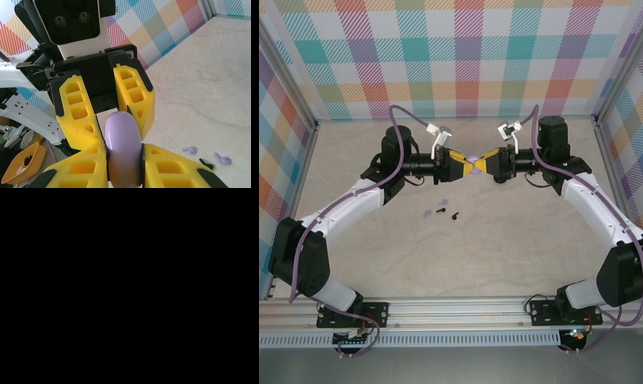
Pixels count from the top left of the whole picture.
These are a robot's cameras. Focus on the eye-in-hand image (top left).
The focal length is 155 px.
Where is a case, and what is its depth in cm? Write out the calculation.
Location: (122, 141)
Edge pixels: (107, 149), (142, 149)
Size in pixels = 142 - 107 = 35 px
Actual size: about 1.8 cm
Depth = focal length * actual size / size in pixels = 155 * 1.8 / 35 = 8.0 cm
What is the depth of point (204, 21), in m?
0.757
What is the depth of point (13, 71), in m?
0.263
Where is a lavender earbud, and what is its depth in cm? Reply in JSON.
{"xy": [190, 148], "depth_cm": 37.1}
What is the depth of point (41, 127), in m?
0.473
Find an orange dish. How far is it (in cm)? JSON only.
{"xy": [21, 165], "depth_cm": 83.3}
